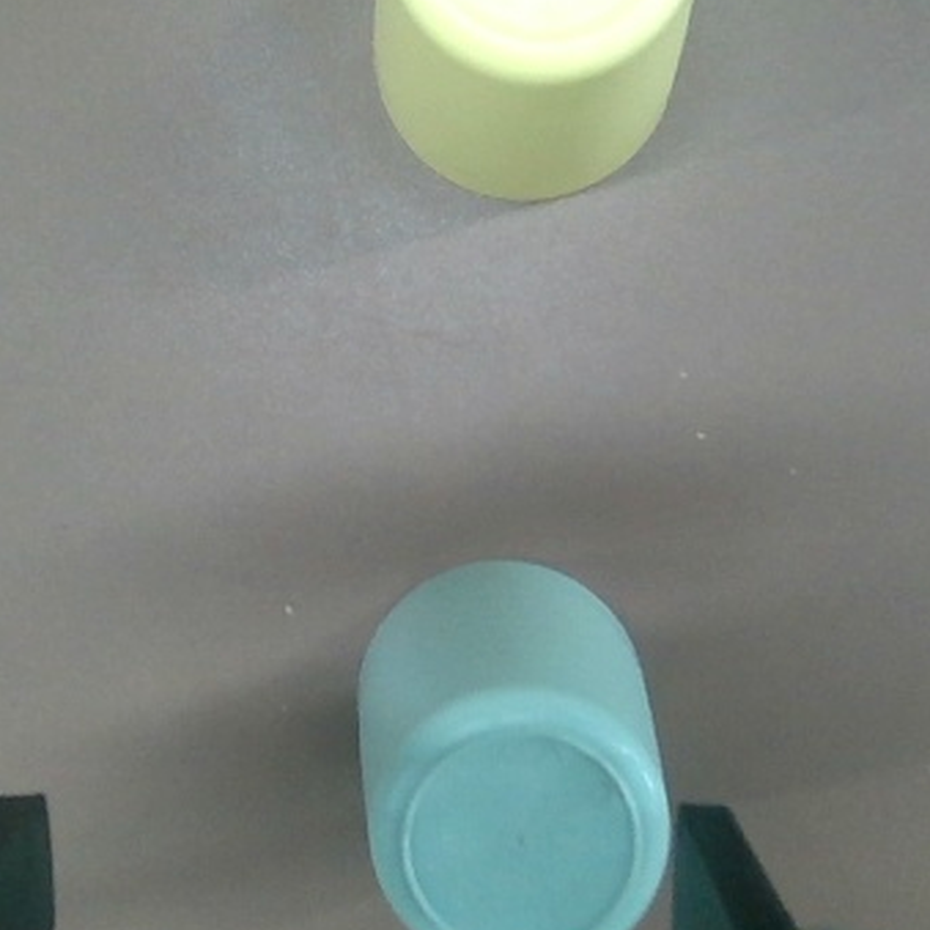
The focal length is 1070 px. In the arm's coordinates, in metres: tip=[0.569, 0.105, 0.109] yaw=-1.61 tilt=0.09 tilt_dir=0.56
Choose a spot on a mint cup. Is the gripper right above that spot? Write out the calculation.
Mint cup: pixel (508, 769)
Spot straight below the gripper: (392, 756)
Offset right in the image ≈ 0.021 m
Offset up in the image ≈ -0.001 m
Image right, in the arm's axes = (cos(yaw), sin(yaw)) = (cos(-1.61), sin(-1.61)) = (-0.039, -0.999)
Image up, in the arm's axes = (-sin(yaw), cos(yaw)) = (0.999, -0.039)
Move = offset right × image right + offset up × image up = 0.021 × (-0.039, -0.999) + (-0.001) × (0.999, -0.039) = (-0.002, -0.021) m
New position = tip + move = (0.569, 0.105) + (-0.002, -0.021) = (0.567, 0.084) m
Length of the move = √((-0.002)² + (-0.021)²) = 0.021 m
Lined up (within 0.02 m)? 0.021 ≥ 0.02, so no
